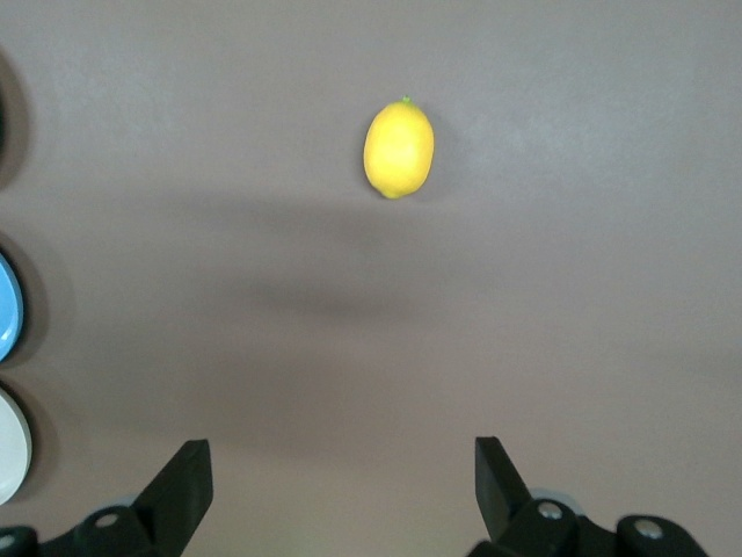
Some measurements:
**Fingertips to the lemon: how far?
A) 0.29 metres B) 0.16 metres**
A

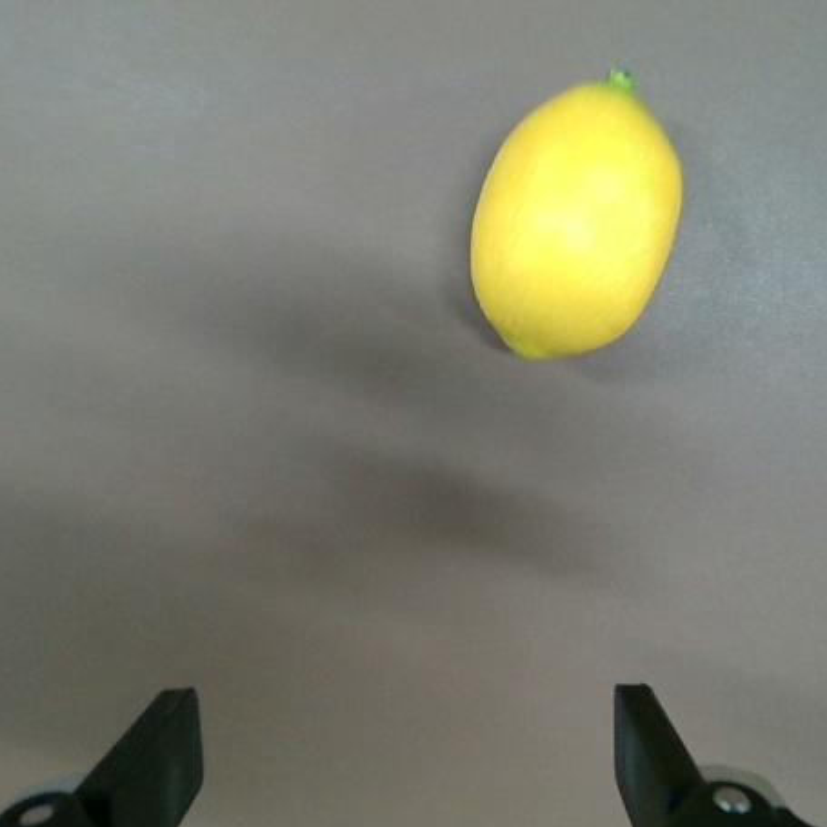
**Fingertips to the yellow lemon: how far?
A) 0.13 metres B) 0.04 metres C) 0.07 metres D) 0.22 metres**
A

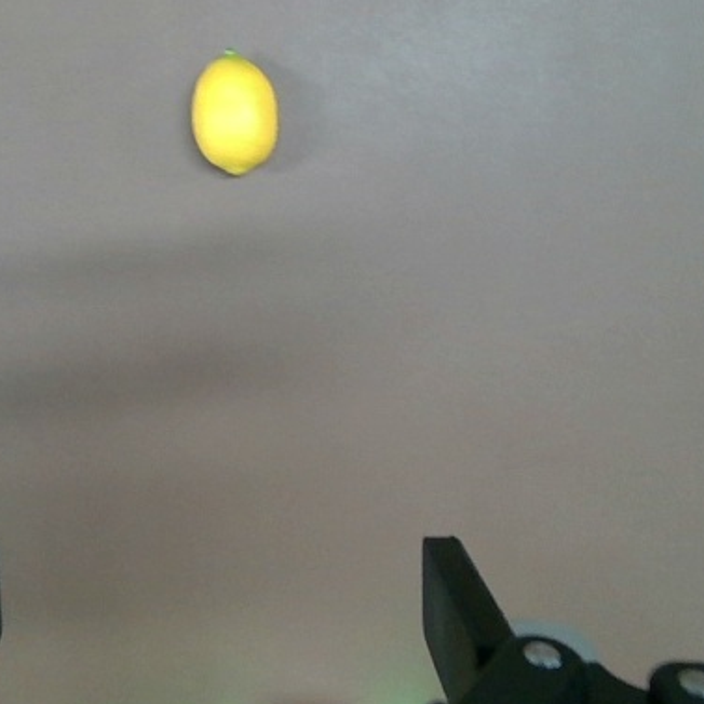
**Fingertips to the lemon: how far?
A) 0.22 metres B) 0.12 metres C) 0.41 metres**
C

